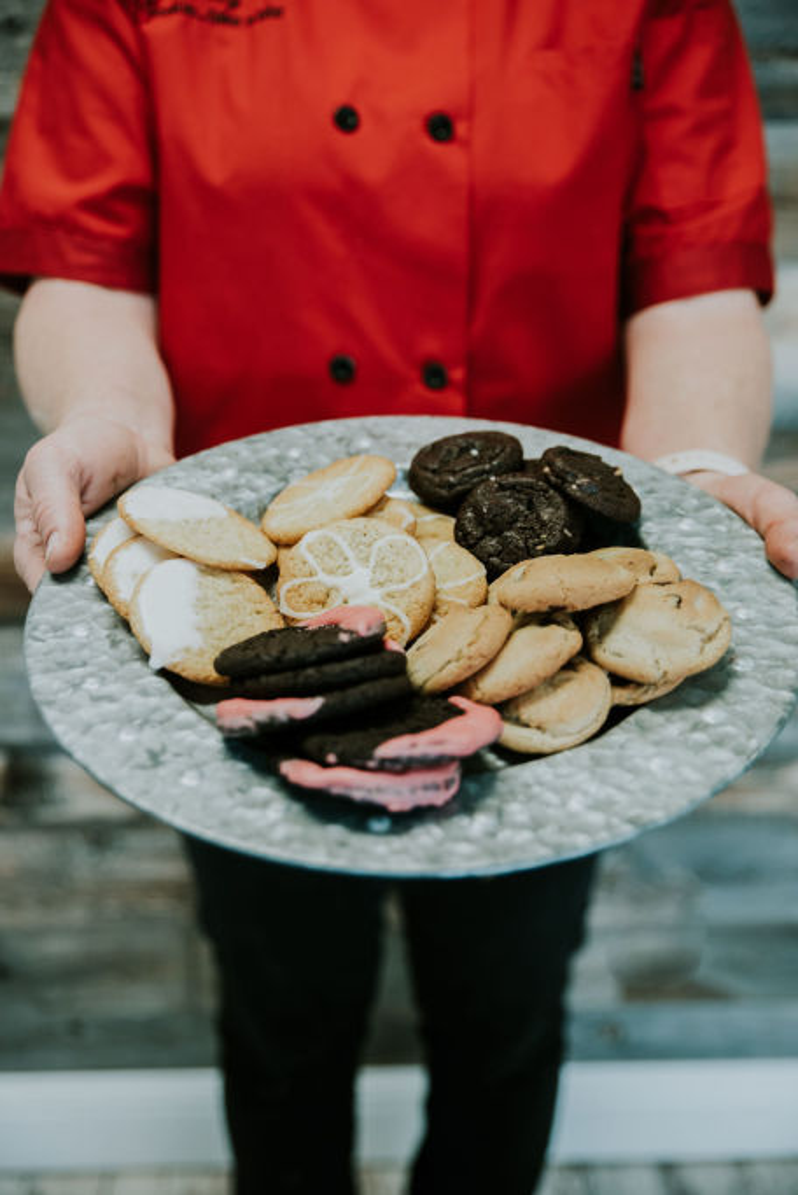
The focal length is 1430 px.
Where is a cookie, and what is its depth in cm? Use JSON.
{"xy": [408, 737], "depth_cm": 50.6}
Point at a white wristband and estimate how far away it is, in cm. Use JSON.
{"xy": [700, 462], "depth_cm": 71.6}
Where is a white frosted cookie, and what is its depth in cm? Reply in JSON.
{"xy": [196, 527], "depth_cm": 60.4}
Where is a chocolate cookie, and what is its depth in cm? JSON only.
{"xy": [307, 707], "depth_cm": 51.2}
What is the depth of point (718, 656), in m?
0.557
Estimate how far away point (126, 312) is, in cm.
76.4
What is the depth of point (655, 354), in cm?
76.5
